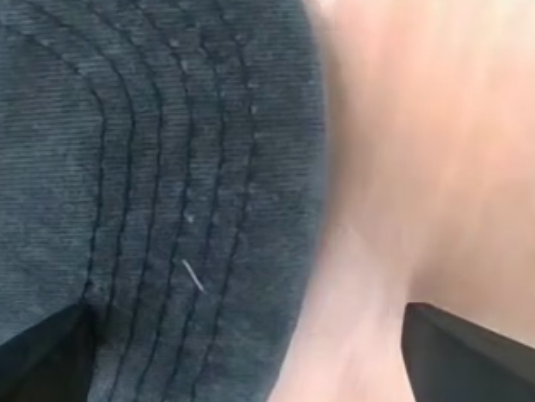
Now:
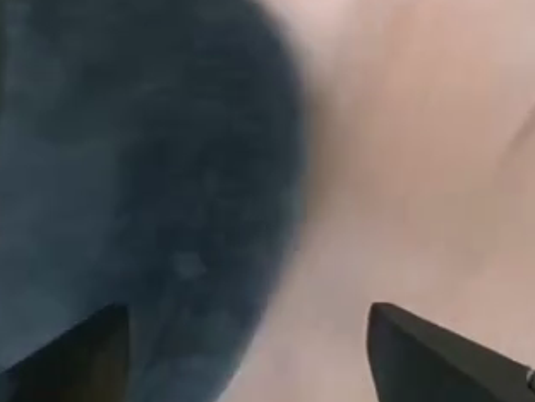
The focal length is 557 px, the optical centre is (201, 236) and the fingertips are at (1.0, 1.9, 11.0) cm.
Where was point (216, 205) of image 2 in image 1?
[221, 197]
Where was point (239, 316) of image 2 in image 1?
[263, 329]
